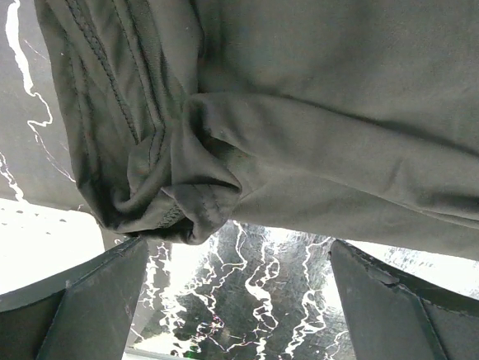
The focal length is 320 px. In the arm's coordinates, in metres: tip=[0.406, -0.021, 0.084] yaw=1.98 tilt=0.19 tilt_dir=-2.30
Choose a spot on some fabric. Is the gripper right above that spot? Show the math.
Fabric: at (347, 120)
Spot straight below the gripper: (248, 173)
Error right in the image ≈ 0.051 m
Error up in the image ≈ 0.037 m
Image right, in the arm's axes = (cos(yaw), sin(yaw)) = (cos(1.98), sin(1.98)) = (-0.398, 0.917)
Image up, in the arm's axes = (-sin(yaw), cos(yaw)) = (-0.917, -0.398)
Move = error right · image right + error up · image up = 0.051 · (-0.398, 0.917) + 0.037 · (-0.917, -0.398) = (-0.054, 0.032) m
Target = tip + move = (0.406, -0.021) + (-0.054, 0.032) = (0.352, 0.011) m
Length of the move = √((-0.054)² + 0.032²) = 0.063 m
Lined up (within 0.02 m)? 0.063 ≥ 0.02, so no
